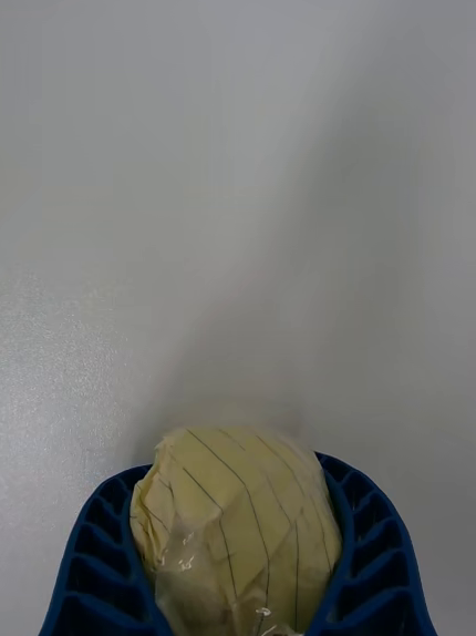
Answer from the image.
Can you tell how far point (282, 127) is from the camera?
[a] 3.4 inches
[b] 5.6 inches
b
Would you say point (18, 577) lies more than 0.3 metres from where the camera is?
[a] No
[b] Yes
a
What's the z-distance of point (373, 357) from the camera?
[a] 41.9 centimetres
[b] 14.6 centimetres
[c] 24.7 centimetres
b
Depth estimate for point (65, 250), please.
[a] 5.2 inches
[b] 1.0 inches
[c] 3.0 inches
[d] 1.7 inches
a
